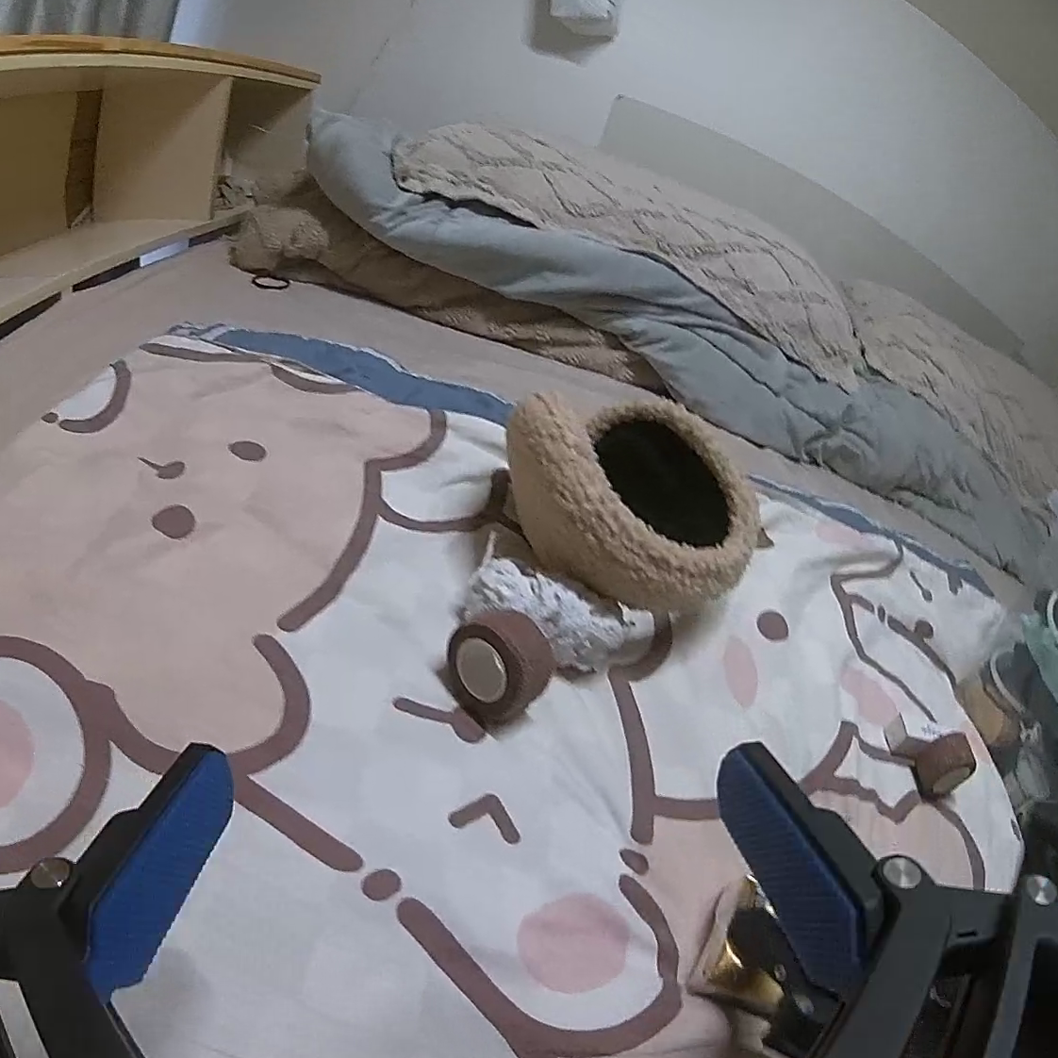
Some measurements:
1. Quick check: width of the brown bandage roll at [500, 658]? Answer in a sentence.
Side to side, the width of the brown bandage roll at [500, 658] is about 0.050 m.
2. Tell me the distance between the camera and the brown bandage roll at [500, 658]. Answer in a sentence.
From the lens, the brown bandage roll at [500, 658] is about 0.243 m away.
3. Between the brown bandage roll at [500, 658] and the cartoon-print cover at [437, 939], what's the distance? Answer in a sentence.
In the real scene, the brown bandage roll at [500, 658] and the cartoon-print cover at [437, 939] are separated by 0.118 m, point to point.
